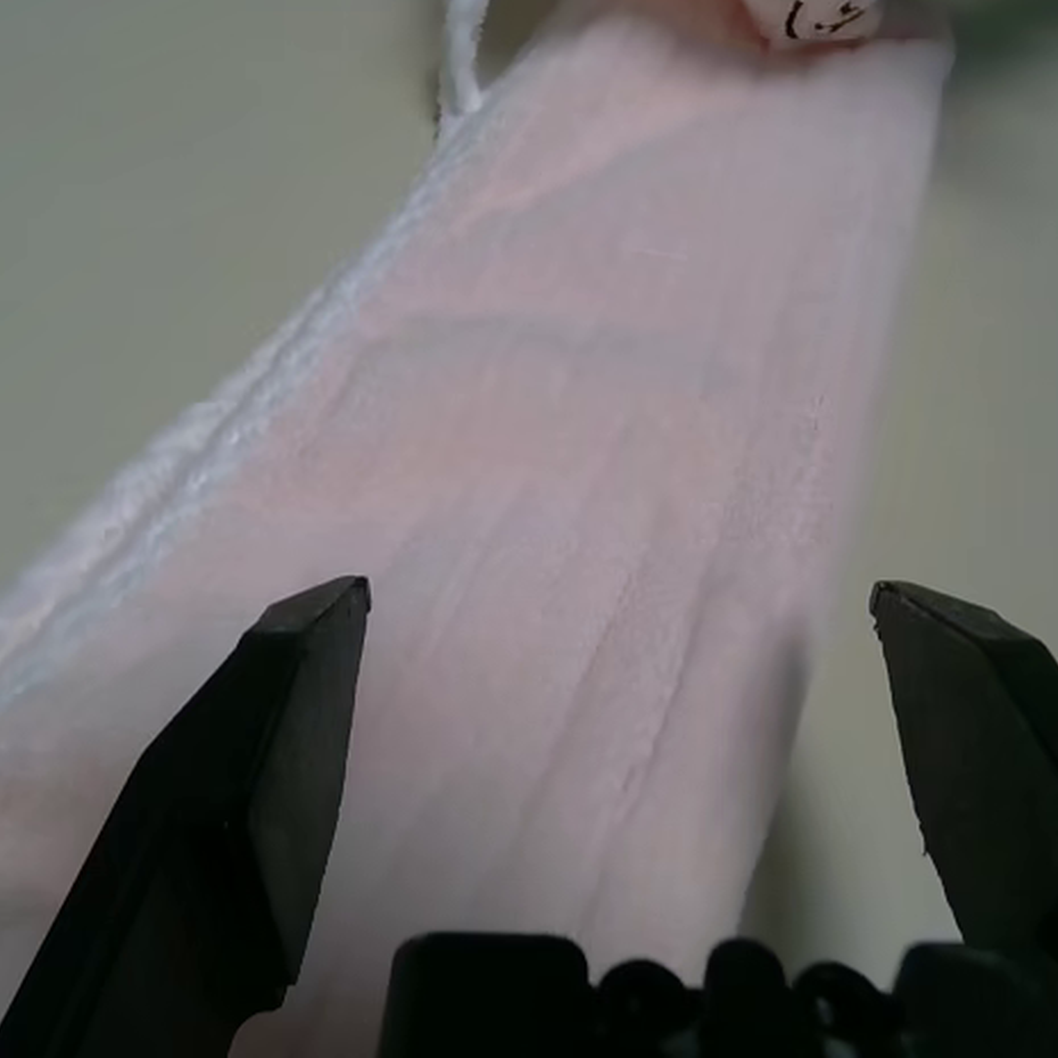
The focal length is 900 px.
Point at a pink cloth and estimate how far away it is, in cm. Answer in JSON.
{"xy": [569, 415], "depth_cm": 18.1}
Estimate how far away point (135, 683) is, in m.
0.142
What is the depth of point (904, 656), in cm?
11.1
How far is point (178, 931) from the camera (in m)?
0.073
